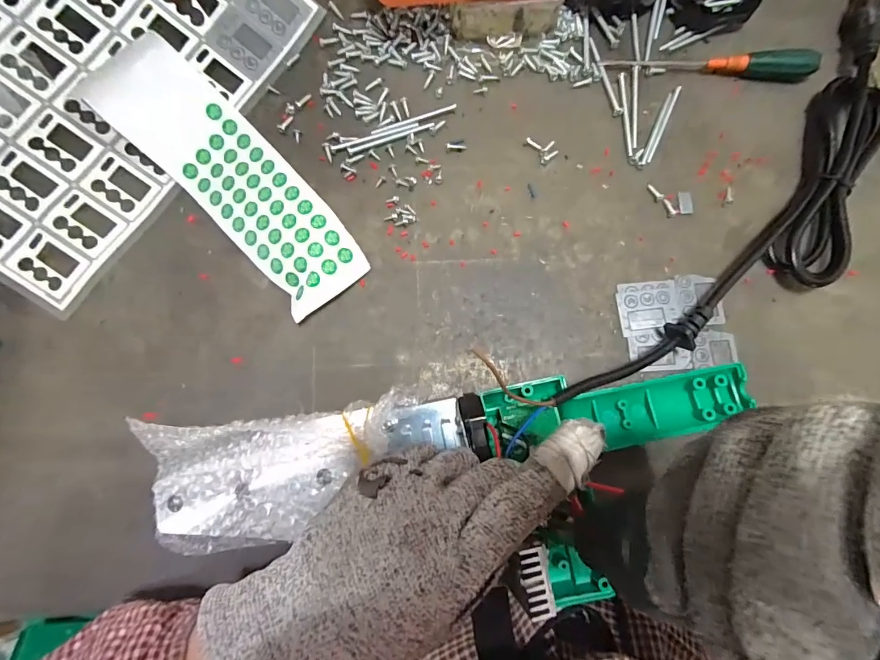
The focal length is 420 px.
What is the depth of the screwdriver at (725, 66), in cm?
29.1
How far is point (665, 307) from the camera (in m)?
0.269
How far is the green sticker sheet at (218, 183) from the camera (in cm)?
26.8
